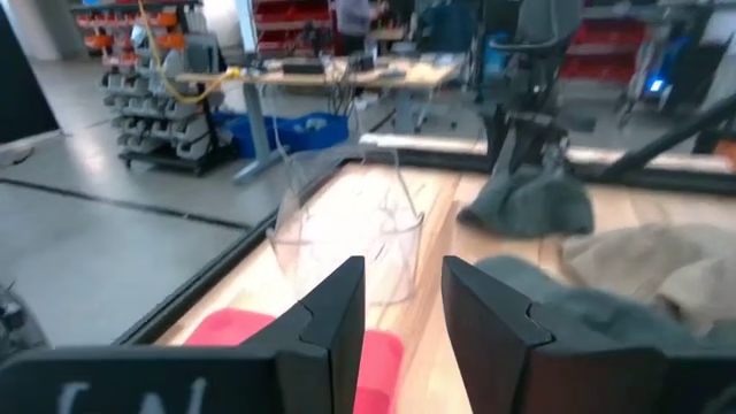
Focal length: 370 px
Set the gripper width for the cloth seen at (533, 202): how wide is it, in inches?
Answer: 4.0in
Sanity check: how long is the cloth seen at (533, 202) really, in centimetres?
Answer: 16.0cm
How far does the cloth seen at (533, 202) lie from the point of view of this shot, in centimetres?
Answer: 52.3cm
